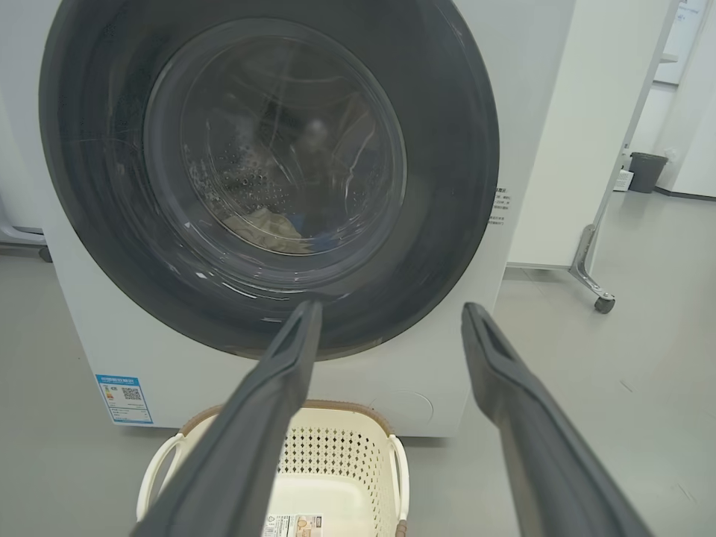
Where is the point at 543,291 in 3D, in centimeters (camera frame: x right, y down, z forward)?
(63.9, 8.0, 121.4)

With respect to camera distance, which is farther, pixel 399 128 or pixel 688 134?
pixel 688 134

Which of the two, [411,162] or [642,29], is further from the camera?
[642,29]

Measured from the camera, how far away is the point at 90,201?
413mm

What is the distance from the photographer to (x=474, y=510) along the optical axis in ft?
1.82

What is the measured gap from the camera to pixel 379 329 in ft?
1.56

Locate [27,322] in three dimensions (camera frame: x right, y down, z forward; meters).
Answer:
(-0.803, 0.132, 0.926)

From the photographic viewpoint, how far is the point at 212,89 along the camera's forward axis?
421mm

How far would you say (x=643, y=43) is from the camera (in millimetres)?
923

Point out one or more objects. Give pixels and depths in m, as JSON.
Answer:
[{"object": "dark bin", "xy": [647, 172], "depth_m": 3.046}, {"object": "cream basket", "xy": [353, 456], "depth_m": 0.575}, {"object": "white washing machine", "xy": [532, 112], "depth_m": 0.386}]

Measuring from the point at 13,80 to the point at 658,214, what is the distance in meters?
3.04

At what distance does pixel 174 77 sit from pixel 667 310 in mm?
1496

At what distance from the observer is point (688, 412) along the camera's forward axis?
0.74 metres

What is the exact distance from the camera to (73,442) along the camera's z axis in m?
0.64

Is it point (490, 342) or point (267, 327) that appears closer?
point (490, 342)

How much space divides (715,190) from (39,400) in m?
4.68

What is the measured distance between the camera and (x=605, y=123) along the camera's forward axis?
1025mm

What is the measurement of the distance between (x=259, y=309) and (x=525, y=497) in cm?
46.2
